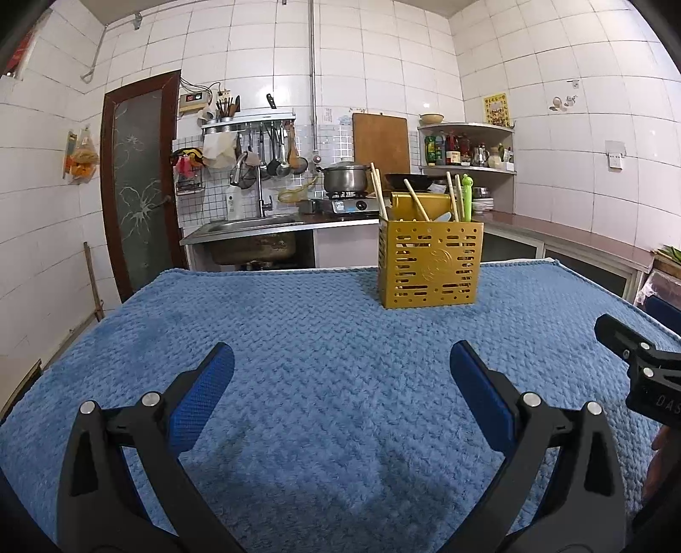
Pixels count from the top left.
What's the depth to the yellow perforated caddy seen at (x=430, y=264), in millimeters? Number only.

361

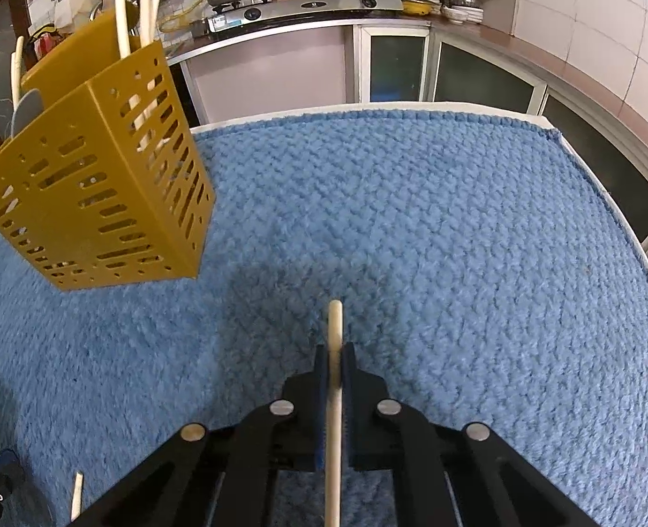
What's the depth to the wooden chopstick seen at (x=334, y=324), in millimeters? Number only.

127

